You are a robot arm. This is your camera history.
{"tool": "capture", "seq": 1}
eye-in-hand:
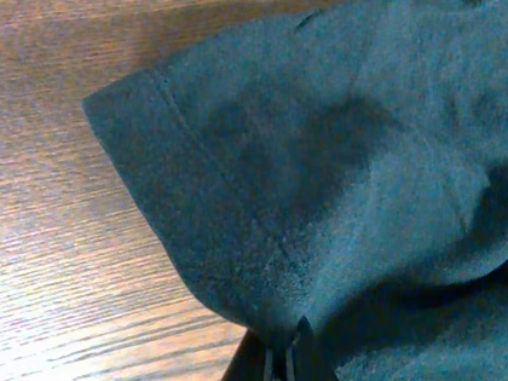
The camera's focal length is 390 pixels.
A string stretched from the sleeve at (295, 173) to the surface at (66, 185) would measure 88 millimeters.
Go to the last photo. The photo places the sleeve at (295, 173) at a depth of 137 millimeters.
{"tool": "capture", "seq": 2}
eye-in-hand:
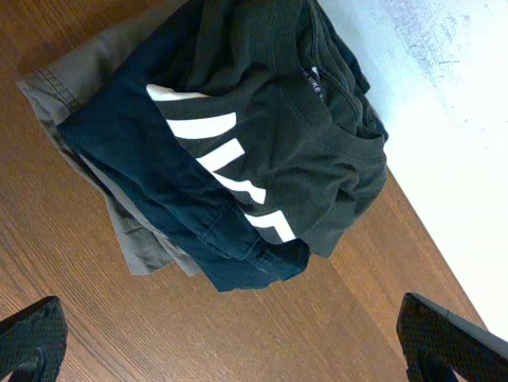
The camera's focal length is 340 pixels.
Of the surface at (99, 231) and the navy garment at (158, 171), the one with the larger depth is the surface at (99, 231).
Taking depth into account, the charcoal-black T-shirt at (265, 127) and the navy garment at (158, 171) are 96 millimeters apart.
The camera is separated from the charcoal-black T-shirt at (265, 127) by 270 millimeters.
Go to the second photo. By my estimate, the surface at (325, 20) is 328 millimeters from the camera.
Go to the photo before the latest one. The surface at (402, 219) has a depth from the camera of 157 millimeters.
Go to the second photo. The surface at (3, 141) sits 307 millimeters from the camera.
